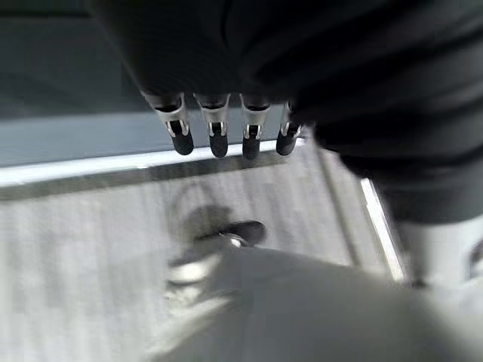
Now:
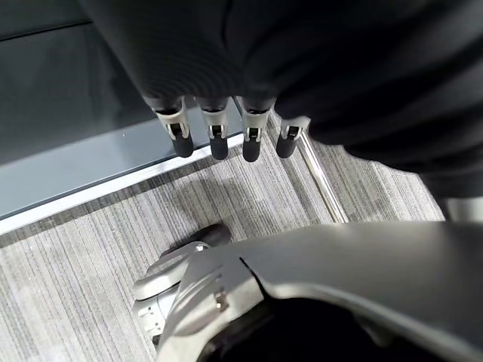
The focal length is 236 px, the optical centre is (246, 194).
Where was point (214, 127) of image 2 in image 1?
on the gripper
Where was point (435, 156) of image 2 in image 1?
on the gripper
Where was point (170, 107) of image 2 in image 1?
on the gripper
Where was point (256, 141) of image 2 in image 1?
on the gripper
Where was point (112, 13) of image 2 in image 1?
on the gripper
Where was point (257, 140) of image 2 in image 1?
on the gripper
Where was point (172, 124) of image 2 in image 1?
on the gripper
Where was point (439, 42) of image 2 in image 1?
on the gripper
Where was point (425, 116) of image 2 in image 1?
on the gripper
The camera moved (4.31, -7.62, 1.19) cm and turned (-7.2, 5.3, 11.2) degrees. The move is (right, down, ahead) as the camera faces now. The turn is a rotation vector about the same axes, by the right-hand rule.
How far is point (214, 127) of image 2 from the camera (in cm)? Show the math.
In image 1: it moves with the camera, so can't triangulate
Depth by eye ≈ 16.9 cm
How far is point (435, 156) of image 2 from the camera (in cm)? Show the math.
In image 1: it moves with the camera, so can't triangulate
Depth by eye ≈ 6.5 cm
